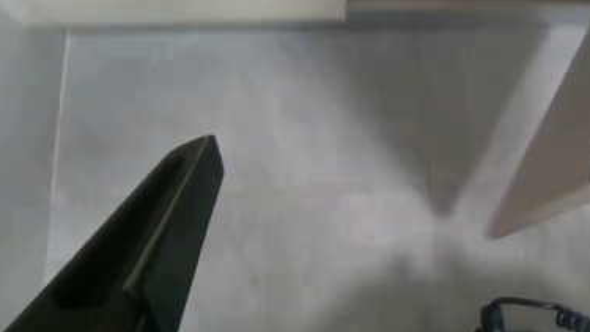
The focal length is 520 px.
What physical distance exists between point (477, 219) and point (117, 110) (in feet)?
1.85

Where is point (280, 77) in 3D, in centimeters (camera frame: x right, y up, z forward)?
(-2.0, 14.0, 82.0)

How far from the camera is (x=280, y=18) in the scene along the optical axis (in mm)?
716

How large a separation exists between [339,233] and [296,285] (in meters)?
0.10

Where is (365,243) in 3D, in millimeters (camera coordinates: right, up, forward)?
(105, -113, 744)

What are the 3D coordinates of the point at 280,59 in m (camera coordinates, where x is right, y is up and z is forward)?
(-0.020, 0.171, 0.830)

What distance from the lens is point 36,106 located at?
76.5 centimetres

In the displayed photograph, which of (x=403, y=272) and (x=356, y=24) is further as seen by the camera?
(x=356, y=24)

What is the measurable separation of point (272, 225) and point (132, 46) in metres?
0.36

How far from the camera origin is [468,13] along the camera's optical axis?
2.574 ft

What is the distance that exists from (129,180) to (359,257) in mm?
347

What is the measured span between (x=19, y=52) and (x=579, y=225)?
0.83m

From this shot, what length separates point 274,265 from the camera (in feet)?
2.44

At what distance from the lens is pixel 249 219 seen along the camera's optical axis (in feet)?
2.50

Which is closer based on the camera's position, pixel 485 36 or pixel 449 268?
pixel 449 268

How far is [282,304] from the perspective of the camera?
2.387 feet

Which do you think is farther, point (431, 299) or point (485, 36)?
point (485, 36)

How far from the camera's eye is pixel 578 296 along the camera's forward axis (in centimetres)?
69.9

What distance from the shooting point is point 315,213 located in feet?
2.49

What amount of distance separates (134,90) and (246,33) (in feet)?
0.63

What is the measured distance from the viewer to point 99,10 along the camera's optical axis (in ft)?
2.28
